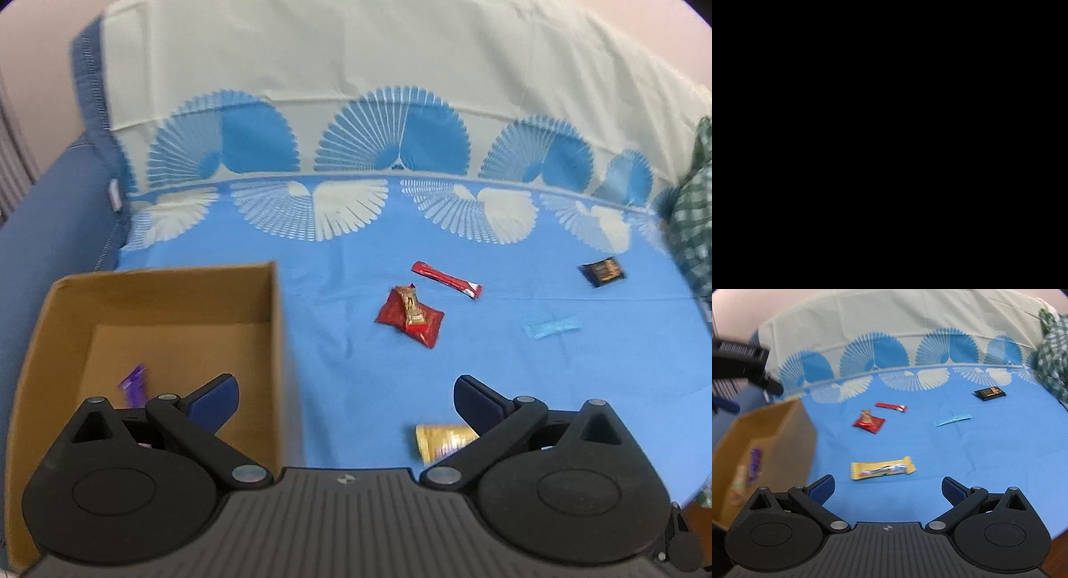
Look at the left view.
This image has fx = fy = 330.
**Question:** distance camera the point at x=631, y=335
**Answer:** 40.4 centimeters

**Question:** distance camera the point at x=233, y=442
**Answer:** 29.4 centimeters

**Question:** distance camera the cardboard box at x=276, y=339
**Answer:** 25.4 centimeters

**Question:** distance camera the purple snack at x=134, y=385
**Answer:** 28.6 centimeters

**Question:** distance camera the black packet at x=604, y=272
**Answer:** 46.1 centimeters

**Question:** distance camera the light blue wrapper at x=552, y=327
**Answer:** 41.3 centimeters

